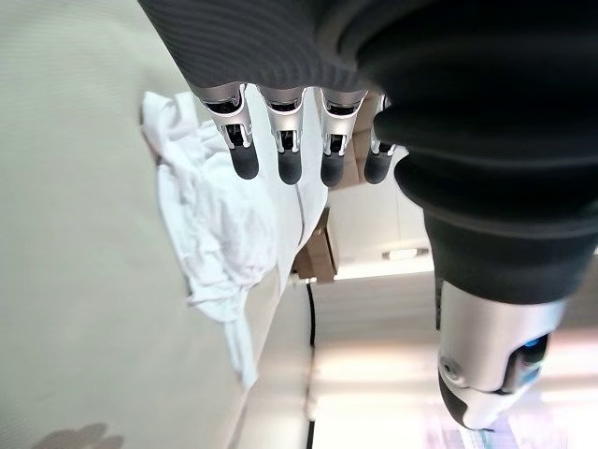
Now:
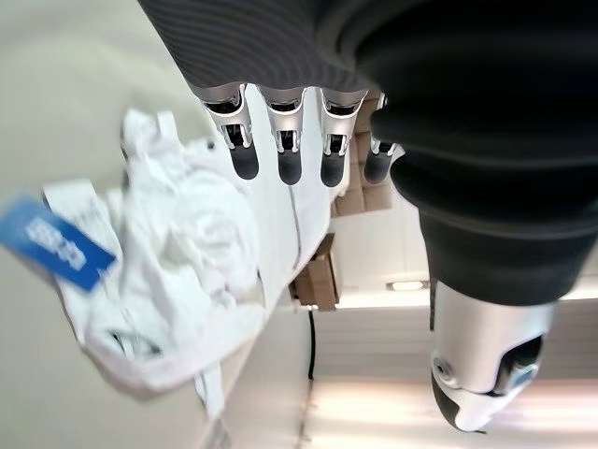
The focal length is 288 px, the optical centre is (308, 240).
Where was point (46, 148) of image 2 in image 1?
[78, 137]
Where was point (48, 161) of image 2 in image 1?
[81, 151]
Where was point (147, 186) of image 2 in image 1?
[171, 170]
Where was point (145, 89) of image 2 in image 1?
[157, 69]
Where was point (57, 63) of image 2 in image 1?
[77, 47]
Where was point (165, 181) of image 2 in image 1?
[187, 165]
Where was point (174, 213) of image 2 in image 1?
[198, 196]
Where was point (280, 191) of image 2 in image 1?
hidden
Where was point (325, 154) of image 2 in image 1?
on the gripper
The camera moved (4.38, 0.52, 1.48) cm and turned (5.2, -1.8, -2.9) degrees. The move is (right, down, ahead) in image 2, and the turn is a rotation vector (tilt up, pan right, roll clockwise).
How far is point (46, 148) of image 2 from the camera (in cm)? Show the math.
Same point in image 1: (78, 137)
Lens distortion: small
Without the rotation = (78, 137) rotated by (-5.2, 1.8, 2.9) degrees = (103, 157)
Shift in x = 103 - 46 = 57 px
Pixels from centre = 103 - 308 = -205 px
Depth = (focal length * move right - pixels from centre * move ahead) / shift = (288 * 4.38 - (-205) * 1.48) / 57 = (1261.44 - (-303.4)) / 57 = 1564.84 / 57 = 27.5 cm
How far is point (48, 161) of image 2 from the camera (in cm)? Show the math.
Same point in image 1: (81, 151)
Lens distortion: small
Without the rotation = (81, 151) rotated by (-5.2, 1.8, 2.9) degrees = (105, 170)
Shift in x = 105 - 48 = 57 px
Pixels from centre = 105 - 308 = -203 px
Depth = (focal length * move right - pixels from centre * move ahead) / shift = (288 * 4.38 - (-203) * 1.48) / 57 = (1261.44 - (-300.44)) / 57 = 1561.88 / 57 = 27.4 cm
